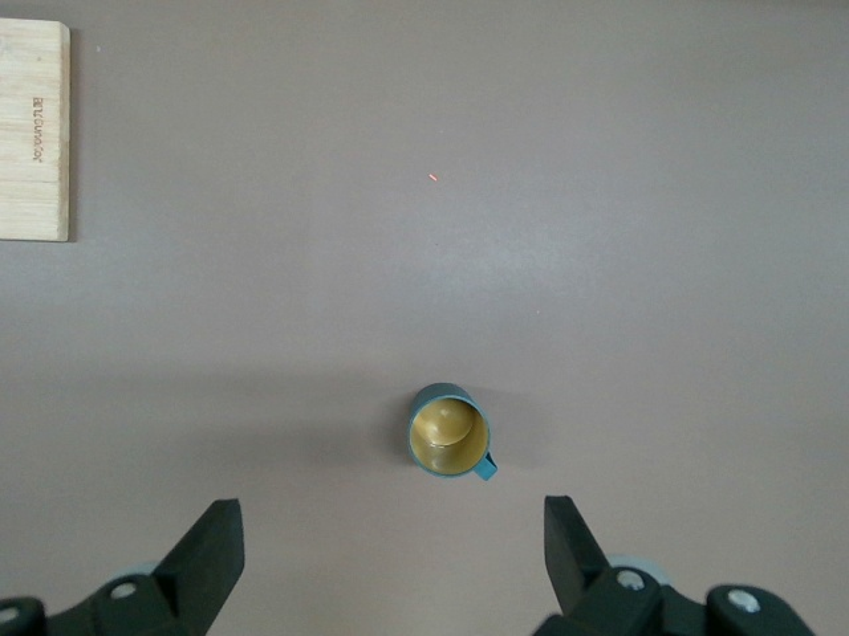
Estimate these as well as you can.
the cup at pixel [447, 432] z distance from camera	59.3 centimetres
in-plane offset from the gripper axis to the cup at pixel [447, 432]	Right by 3.8 centimetres, then down by 11.9 centimetres
